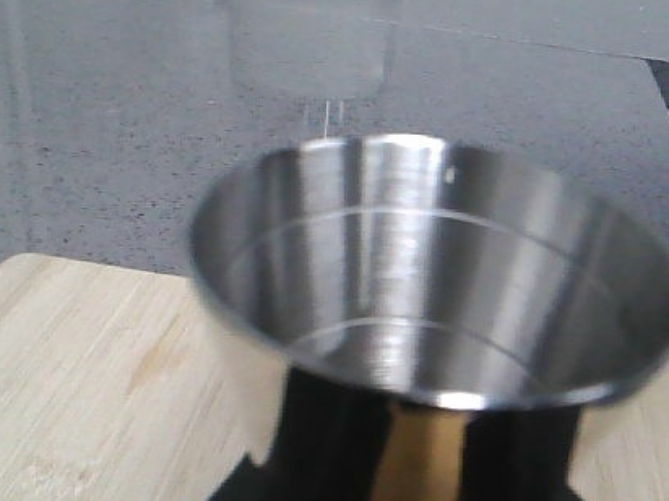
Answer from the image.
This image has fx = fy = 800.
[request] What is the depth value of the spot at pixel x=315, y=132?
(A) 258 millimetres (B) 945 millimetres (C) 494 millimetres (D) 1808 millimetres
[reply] C
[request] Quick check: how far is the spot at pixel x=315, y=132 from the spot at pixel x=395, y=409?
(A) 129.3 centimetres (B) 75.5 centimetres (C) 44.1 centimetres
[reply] C
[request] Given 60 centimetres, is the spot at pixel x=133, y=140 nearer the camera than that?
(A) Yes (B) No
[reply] A
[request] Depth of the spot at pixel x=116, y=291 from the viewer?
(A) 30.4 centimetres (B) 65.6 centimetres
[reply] A
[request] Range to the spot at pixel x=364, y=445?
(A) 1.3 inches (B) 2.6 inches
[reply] B
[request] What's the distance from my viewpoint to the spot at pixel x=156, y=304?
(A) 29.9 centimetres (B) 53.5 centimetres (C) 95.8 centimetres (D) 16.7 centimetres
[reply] A
